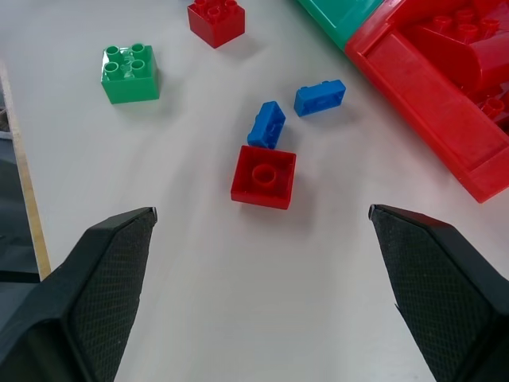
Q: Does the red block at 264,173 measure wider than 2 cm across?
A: Yes
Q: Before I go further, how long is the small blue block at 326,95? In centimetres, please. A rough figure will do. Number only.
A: 3
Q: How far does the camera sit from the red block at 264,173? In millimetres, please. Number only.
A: 172
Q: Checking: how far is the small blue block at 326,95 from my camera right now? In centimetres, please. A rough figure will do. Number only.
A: 20
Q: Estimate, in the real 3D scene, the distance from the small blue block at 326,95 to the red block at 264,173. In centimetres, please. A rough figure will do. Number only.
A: 7
